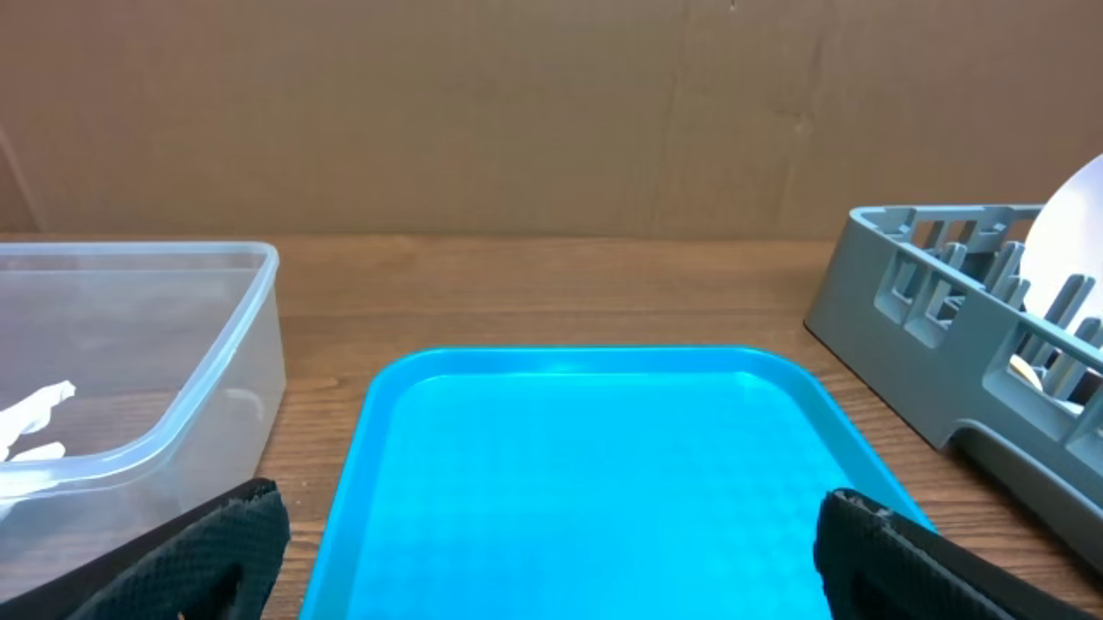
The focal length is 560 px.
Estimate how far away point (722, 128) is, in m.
0.585
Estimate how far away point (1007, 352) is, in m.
0.321
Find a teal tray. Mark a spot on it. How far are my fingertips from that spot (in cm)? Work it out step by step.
Where the fingertips would meet: at (548, 509), depth ≈ 9.5 cm
Teal tray: at (585, 483), depth ≈ 31.4 cm
Ahead = object depth − fingertip depth = 31.4 − 9.5 = 21.9 cm
Right of the fingertips ≈ 1.9 cm
Down from the fingertips ≈ 6.2 cm
Distance = √(ahead² + right² + down²) = √(21.9² + 1.9² + 6.2²) = 22.8 cm
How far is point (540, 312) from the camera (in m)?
0.475
